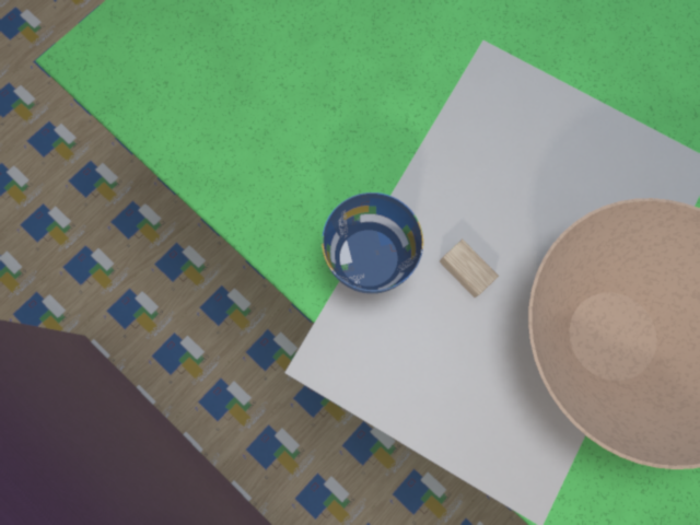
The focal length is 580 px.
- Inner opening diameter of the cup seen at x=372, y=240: 9.4 cm
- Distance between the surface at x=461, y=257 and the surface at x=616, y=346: 18.9 cm
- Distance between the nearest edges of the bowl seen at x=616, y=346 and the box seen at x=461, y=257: 5.6 cm
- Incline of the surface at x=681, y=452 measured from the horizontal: 59°
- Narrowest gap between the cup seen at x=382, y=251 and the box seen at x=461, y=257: 3.5 cm
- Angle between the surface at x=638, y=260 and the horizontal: 51°
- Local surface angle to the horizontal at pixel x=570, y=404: 57°
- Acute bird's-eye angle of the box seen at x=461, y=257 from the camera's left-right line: 47°
